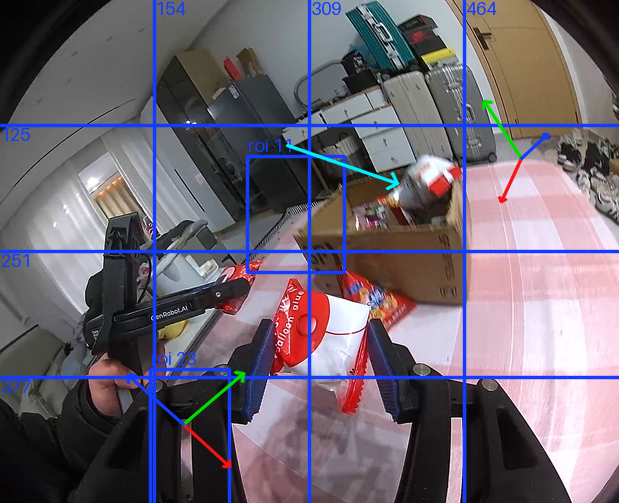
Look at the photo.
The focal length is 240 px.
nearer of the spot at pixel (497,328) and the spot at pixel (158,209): spot at pixel (497,328)
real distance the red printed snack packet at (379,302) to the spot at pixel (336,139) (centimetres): 221
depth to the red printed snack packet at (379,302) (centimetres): 25
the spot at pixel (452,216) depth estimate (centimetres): 18
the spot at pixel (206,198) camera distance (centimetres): 287
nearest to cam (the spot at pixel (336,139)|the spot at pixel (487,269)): spot at pixel (487,269)
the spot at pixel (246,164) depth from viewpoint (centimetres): 224
